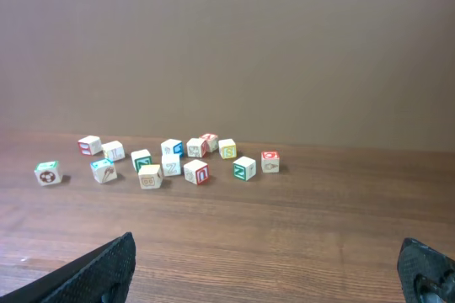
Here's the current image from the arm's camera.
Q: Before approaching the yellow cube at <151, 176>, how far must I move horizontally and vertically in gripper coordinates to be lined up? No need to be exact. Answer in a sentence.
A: The sideways and vertical offset from the gripper's axis to the yellow cube at <151, 176> is 0.19 meters left and 0.15 meters down.
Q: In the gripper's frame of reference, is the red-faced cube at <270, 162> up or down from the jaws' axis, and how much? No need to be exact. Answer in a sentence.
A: In gripper coordinates, the vertical correction needed to align with the red-faced cube at <270, 162> is 0.16 meters down.
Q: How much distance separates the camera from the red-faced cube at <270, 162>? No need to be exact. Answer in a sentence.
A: The image puts the red-faced cube at <270, 162> at a depth of 0.51 meters.
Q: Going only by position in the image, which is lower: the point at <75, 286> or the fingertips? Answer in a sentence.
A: The point at <75, 286> is lower in the image.
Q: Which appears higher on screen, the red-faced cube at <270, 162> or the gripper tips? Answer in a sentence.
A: The red-faced cube at <270, 162> is higher in the photo.
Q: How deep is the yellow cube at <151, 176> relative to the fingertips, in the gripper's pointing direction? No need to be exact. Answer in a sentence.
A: The approach-axis offset between the TCP and the yellow cube at <151, 176> is 0.32 meters.
